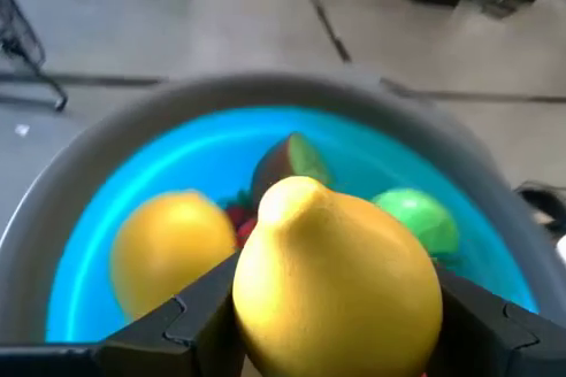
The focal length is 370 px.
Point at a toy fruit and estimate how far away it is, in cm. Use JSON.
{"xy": [337, 289], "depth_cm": 6.7}
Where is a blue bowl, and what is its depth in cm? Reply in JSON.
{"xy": [189, 141], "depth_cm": 14.9}
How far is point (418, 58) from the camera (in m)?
2.568
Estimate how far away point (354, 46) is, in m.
2.410
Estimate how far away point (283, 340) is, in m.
0.069
